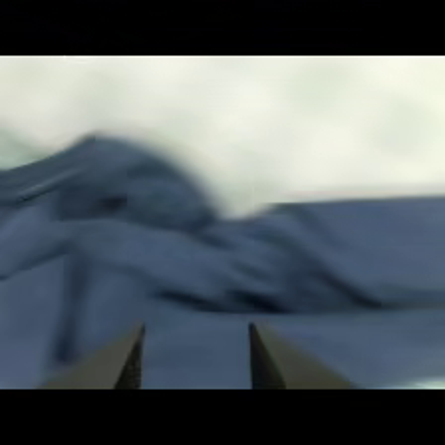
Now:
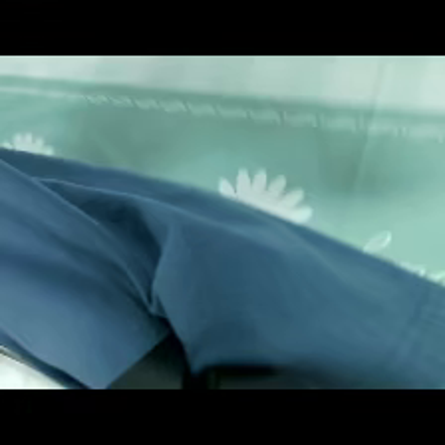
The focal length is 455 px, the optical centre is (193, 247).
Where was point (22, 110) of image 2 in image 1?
out of view
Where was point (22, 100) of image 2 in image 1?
out of view
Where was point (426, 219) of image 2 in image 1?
out of view
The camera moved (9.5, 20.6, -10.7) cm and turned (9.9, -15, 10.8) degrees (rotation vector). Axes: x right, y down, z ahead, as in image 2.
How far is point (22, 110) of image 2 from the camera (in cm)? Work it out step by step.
In image 1: out of view, so can't triangulate
Depth by eye ≈ 60.4 cm
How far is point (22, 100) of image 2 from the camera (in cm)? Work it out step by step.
In image 1: out of view, so can't triangulate
Depth by eye ≈ 60.6 cm
